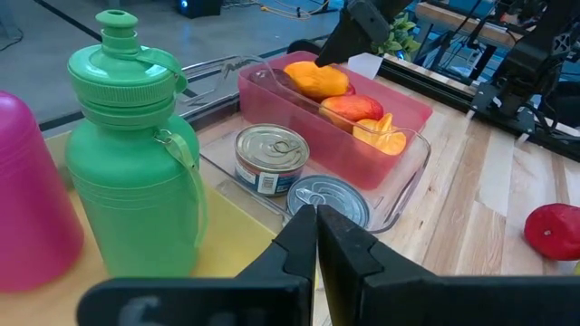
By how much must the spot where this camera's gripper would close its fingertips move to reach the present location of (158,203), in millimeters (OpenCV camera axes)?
(-88, 3, 60)

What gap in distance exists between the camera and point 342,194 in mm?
320

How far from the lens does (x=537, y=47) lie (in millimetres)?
513

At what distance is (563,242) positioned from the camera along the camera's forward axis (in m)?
0.327

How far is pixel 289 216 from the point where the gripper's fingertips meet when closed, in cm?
18.4

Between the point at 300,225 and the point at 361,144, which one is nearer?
the point at 300,225

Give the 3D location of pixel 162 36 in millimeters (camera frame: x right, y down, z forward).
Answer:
(-1255, -1258, 2831)

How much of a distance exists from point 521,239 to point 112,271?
453 mm

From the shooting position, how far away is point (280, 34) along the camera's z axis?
3.550 meters

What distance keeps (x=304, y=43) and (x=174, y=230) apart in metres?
0.558

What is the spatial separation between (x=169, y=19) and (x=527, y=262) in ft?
12.367

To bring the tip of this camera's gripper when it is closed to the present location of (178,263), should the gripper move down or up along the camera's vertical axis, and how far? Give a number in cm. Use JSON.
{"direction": "down", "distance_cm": 5.5}

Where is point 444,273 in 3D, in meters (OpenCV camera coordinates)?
(0.162, 0.114, 0.309)

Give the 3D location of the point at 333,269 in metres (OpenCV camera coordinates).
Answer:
(0.011, 0.029, 0.081)

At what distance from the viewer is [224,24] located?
344.9 centimetres

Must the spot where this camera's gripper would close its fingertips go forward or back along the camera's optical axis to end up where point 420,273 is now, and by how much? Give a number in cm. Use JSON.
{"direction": "back", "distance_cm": 5.1}

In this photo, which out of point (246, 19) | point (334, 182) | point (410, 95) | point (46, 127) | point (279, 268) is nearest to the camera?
point (279, 268)

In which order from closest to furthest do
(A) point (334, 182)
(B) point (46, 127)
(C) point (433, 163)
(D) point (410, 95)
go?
(A) point (334, 182) < (C) point (433, 163) < (D) point (410, 95) < (B) point (46, 127)

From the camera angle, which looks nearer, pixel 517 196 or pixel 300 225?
pixel 300 225

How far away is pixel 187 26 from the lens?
318.0 cm

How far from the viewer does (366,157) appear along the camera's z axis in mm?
354

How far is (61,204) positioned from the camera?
21.3 cm

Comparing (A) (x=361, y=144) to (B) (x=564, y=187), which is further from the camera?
(B) (x=564, y=187)

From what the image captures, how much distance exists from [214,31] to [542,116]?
3.274 m

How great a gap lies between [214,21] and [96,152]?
3.848 metres

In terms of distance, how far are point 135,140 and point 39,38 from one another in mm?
3078

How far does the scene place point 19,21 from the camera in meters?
2.481
